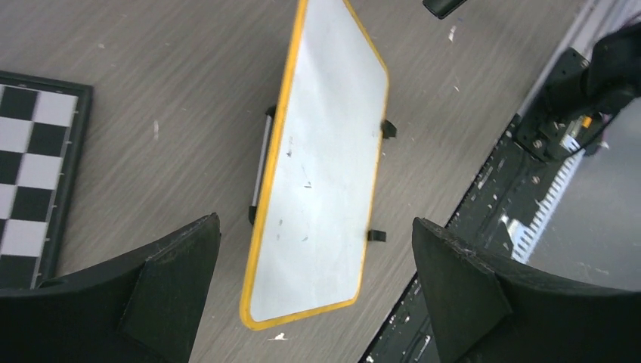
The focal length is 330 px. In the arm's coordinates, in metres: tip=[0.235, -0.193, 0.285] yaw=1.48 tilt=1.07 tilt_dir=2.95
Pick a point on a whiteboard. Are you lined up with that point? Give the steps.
Whiteboard: pixel (305, 261)
Going straight down, the gripper lands at: (292, 232)
Offset right in the image ≈ 0.013 m
Offset up in the image ≈ -0.024 m
Image right, in the arm's axes = (cos(yaw), sin(yaw)) = (cos(1.48), sin(1.48)) = (0.091, 0.996)
Image up, in the arm's axes = (-sin(yaw), cos(yaw)) = (-0.996, 0.091)
Move = offset right * image right + offset up * image up = 0.013 * (0.091, 0.996) + (-0.024) * (-0.996, 0.091) = (0.025, 0.011) m
New position = tip + move = (0.235, -0.193) + (0.025, 0.011) = (0.260, -0.182) m
Length of the move = sqrt(0.025^2 + 0.011^2) = 0.027 m
Lined up (within 0.02 m)? 0.027 >= 0.02, so no
